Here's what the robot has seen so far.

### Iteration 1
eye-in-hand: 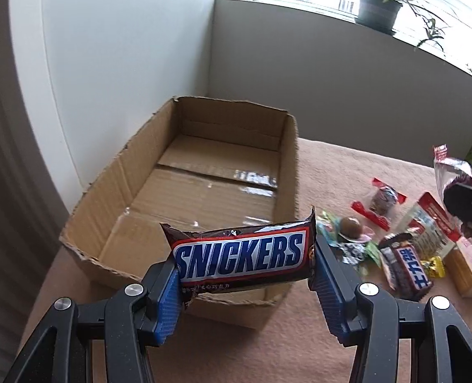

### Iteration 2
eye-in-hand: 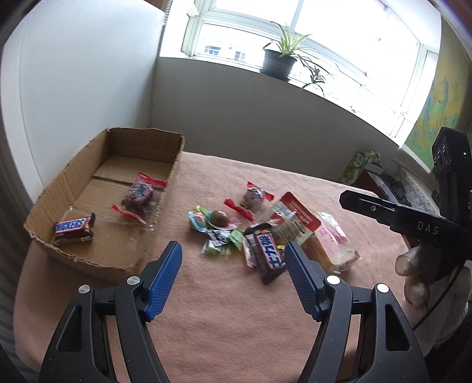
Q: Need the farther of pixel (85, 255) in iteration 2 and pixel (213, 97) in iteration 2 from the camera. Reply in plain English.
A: Pixel (213, 97) in iteration 2 is the farther one.

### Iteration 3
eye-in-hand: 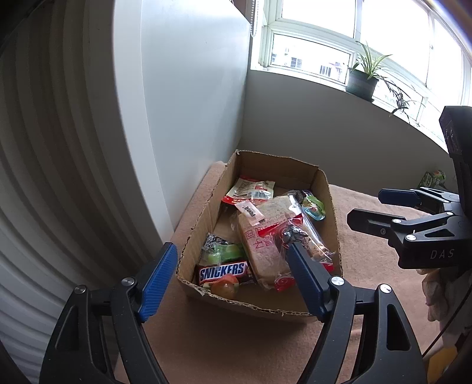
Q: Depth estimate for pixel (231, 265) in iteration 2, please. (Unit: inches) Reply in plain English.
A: The depth is 8.7 inches.
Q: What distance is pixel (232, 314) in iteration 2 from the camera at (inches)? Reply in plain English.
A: The depth is 6.8 inches.
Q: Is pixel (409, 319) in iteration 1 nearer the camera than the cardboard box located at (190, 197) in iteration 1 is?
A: Yep.
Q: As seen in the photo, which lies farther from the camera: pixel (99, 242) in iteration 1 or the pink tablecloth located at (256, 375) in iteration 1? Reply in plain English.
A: Pixel (99, 242) in iteration 1, I'd say.
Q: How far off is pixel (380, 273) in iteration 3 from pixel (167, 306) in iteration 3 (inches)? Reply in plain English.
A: Close to 12.8 inches.
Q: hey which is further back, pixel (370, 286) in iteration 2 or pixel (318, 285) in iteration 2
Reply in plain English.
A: I think pixel (370, 286) in iteration 2.
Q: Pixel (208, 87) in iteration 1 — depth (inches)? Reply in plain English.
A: It's 30.9 inches away.
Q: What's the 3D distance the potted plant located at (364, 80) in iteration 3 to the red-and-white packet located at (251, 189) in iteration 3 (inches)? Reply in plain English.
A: Straight line: 27.2 inches.
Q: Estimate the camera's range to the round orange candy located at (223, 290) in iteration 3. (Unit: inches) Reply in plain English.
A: About 6.8 inches.
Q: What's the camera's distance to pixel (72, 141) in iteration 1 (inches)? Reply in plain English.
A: It's about 7.8 inches away.
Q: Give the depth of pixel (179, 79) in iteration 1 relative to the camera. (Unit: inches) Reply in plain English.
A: It's about 18.9 inches away.
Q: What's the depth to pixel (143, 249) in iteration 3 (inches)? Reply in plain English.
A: Close to 10.4 inches.
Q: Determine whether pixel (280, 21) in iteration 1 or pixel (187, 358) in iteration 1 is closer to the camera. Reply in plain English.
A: It looks like pixel (187, 358) in iteration 1 is nearer.
